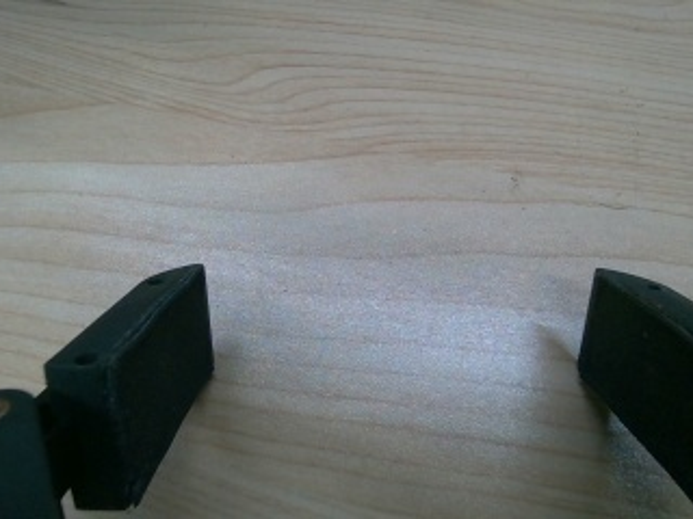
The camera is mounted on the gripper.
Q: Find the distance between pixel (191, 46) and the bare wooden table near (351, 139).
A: 0.065 meters.
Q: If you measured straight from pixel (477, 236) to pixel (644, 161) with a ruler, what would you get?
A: 0.055 meters.
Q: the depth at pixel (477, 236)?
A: 0.116 meters.
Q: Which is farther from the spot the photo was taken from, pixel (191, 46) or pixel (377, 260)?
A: Pixel (191, 46).
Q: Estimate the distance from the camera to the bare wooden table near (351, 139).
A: 0.132 meters.
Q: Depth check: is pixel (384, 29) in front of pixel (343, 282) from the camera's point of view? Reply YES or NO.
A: NO.
